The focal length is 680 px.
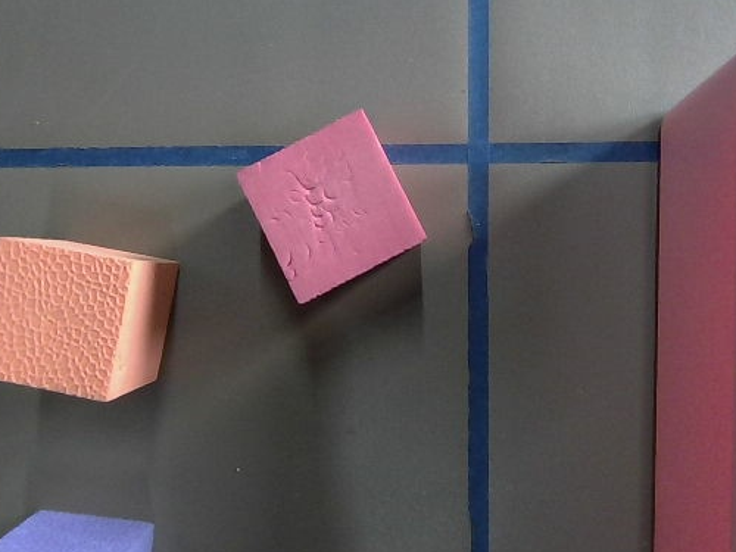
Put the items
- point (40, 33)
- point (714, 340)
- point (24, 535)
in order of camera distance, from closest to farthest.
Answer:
point (714, 340), point (24, 535), point (40, 33)

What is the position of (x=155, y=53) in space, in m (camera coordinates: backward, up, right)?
(-0.341, 0.113, -0.108)

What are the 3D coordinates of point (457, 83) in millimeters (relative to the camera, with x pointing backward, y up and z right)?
(-337, 96, 44)

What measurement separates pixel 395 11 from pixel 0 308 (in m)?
0.229

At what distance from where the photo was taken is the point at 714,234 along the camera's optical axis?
26.6cm

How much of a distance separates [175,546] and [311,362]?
11.5cm

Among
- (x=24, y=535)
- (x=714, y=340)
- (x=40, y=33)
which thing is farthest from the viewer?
(x=40, y=33)

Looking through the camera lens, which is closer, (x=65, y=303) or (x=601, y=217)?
(x=65, y=303)

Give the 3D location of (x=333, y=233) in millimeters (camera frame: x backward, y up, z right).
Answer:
(-282, 18, -14)

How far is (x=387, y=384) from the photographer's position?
0.341 m

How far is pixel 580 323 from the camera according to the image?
337mm

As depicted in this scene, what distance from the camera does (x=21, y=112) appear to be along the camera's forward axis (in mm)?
344

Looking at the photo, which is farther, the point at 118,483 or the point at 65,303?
the point at 118,483

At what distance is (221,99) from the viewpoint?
0.340 meters

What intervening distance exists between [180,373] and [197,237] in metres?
0.069

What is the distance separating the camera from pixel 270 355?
0.342 metres

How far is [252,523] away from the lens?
34.4cm

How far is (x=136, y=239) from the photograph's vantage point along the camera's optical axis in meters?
0.343

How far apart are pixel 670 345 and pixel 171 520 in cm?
25.6

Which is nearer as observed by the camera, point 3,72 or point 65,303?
point 65,303

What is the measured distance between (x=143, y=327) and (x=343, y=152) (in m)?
0.122

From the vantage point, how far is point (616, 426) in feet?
1.107

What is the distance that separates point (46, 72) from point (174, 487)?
8.72 inches
